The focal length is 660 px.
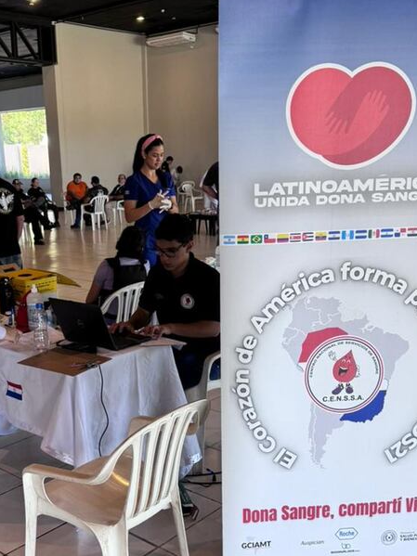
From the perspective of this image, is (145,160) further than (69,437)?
Yes

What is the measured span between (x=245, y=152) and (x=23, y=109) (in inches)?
790

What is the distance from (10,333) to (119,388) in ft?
1.83

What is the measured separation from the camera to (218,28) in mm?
1799

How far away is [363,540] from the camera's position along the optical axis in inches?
80.0

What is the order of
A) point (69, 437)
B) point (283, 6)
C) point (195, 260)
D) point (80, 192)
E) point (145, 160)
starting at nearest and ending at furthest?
1. point (283, 6)
2. point (69, 437)
3. point (195, 260)
4. point (145, 160)
5. point (80, 192)

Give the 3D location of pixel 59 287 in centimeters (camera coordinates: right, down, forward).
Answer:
(-166, 11, 728)

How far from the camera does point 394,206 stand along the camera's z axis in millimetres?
1891

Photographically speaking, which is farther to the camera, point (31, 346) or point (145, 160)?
point (145, 160)

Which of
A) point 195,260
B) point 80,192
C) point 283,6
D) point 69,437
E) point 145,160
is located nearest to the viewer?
point 283,6

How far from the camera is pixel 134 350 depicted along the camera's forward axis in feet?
8.66

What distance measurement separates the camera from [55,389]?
2445mm

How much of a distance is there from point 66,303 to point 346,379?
48.2 inches

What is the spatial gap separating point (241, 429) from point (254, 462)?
0.12 metres

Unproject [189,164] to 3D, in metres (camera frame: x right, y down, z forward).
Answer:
(-0.46, -2.64, 15.80)

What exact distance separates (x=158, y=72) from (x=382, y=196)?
47.7 feet

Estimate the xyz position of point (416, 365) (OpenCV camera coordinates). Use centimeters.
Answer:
(61, 26, 197)

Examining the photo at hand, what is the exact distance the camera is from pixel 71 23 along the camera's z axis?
1376 cm

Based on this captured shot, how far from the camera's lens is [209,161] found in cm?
1536

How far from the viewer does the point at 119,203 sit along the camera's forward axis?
14116mm

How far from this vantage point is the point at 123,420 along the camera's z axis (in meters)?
2.58

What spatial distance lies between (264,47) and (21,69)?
63.6 ft

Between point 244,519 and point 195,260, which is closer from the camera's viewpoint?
point 244,519
